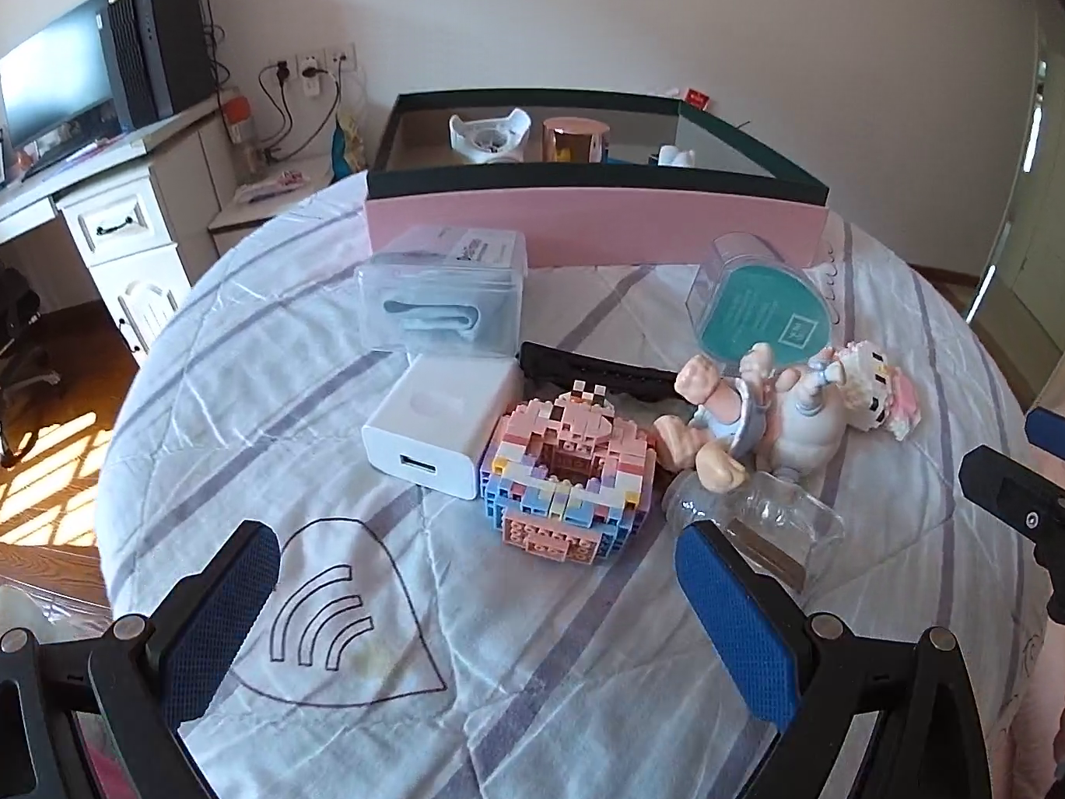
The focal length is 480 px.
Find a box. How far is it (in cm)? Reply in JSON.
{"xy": [443, 289], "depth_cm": 16.9}
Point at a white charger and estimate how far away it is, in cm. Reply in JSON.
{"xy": [429, 433], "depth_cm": 14.4}
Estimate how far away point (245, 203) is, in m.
1.06
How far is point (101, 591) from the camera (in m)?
0.76
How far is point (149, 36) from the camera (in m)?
0.68
